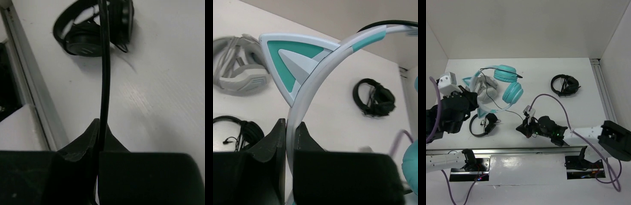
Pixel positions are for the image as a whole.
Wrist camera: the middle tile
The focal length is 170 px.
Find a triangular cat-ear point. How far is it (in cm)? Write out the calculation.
Pixel: (294, 60)
Endpoints: (262, 34), (311, 72)
Apparent span = √((311 - 262)² + (72 - 34)²) = 62 px
True span ≈ 3.9 cm
Distance = focal length × true span / apparent span = 170 × 3.9 / 62 = 10.7 cm
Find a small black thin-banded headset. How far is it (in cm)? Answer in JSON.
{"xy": [249, 130], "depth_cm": 44.7}
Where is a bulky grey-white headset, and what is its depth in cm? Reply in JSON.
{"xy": [234, 65], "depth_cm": 56.0}
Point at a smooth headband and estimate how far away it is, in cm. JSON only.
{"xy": [329, 57], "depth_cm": 11.0}
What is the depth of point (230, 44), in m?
0.52
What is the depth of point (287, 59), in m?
0.11
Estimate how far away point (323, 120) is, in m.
0.62
